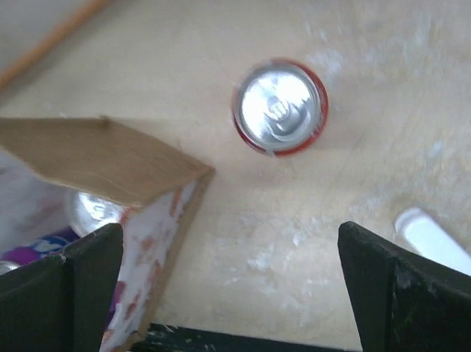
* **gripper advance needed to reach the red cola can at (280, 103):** 10.6 cm.
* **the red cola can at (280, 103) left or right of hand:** Right.
